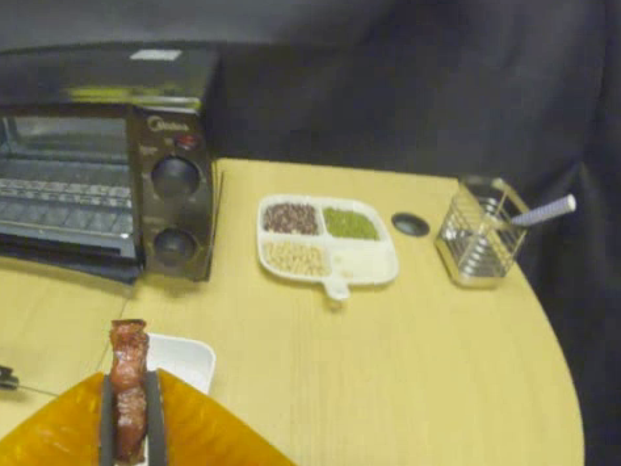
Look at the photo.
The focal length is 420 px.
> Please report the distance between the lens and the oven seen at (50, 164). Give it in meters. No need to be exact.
I'd say 0.43m.
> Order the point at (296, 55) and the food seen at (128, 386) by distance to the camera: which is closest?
The food seen at (128, 386) is nearer.
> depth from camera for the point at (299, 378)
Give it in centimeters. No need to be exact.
It's roughly 33cm from the lens.
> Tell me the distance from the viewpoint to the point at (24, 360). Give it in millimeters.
Maybe 270mm.
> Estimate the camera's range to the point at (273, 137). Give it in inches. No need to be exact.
Close to 27in.
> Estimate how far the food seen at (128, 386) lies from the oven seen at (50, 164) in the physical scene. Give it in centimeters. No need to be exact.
Straight line: 43cm.
